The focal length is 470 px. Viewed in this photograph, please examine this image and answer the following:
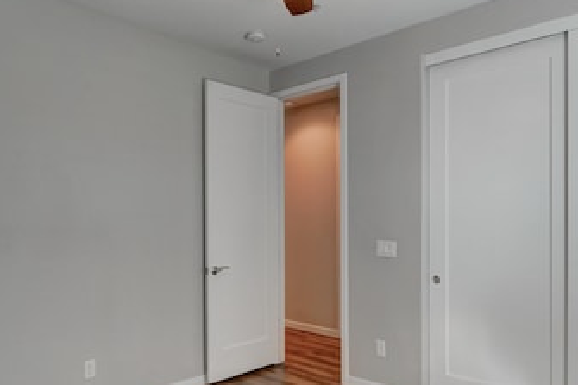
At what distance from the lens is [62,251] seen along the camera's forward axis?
9.47 ft

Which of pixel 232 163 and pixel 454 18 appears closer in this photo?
pixel 454 18

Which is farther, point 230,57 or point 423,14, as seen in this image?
point 230,57

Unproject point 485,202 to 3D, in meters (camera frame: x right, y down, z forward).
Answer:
(1.23, 0.07, 2.93)

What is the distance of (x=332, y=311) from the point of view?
199 inches

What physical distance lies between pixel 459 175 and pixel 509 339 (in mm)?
1057

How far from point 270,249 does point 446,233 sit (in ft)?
5.10

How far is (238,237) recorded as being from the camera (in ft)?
12.6

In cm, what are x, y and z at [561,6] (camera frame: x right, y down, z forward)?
(152, -103, 265)

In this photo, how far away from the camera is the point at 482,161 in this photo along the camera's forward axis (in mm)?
2949

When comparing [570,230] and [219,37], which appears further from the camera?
[219,37]

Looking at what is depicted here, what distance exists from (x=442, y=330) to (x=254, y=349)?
62.5 inches

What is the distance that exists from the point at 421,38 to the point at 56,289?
2.84 metres

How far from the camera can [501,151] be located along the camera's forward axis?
9.42 feet

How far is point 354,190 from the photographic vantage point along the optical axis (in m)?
3.59

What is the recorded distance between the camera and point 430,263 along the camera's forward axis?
317 centimetres

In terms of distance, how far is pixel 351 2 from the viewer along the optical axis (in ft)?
9.68

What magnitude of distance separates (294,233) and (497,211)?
294 cm

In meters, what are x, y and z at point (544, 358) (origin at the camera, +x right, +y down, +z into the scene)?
(1.48, 0.96, 2.65)

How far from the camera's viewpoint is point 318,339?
4.99 metres

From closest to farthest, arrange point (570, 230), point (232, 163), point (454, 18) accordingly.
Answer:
point (570, 230), point (454, 18), point (232, 163)

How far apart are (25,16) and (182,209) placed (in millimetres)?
1517

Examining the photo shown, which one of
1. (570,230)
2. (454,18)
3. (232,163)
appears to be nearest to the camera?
(570,230)
